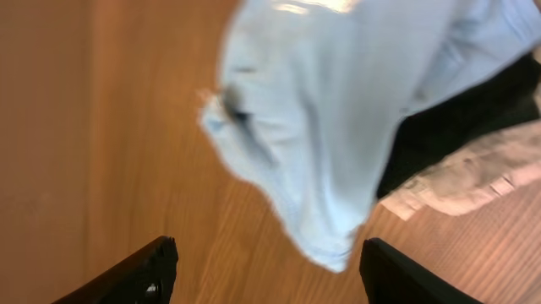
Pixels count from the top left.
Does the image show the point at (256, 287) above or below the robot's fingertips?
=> Below.
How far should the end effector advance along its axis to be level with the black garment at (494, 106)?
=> 18.3 cm.
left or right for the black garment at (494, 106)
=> Right.
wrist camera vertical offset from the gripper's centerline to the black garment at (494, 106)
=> Up: 0.2 cm.
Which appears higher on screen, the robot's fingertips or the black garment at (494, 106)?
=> The black garment at (494, 106).
